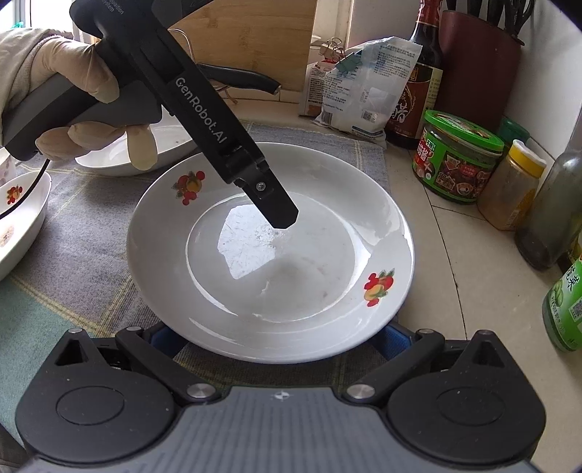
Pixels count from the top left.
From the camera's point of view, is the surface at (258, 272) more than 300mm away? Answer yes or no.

No

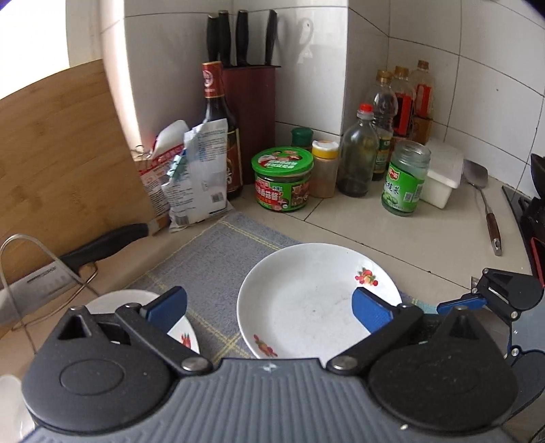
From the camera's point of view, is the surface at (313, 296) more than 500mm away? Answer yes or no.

No

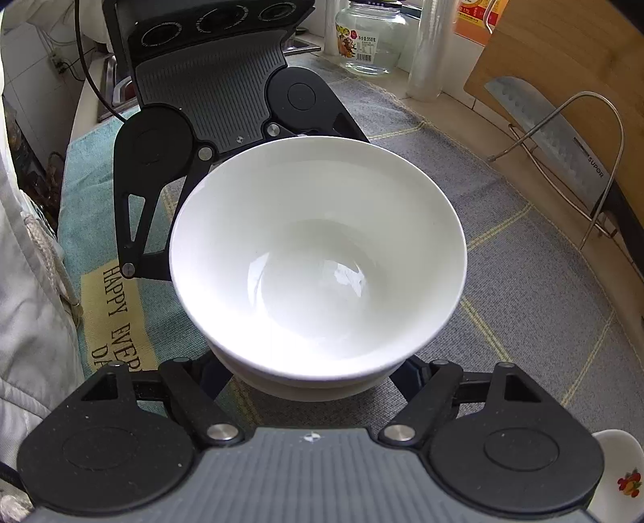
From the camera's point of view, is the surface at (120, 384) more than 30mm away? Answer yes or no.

Yes

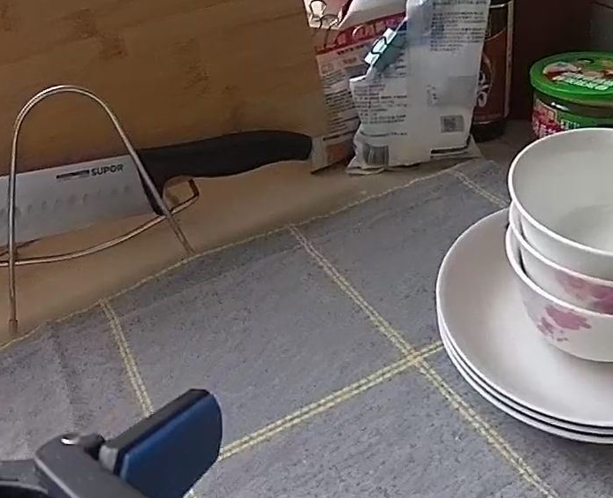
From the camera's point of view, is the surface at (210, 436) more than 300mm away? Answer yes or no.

No

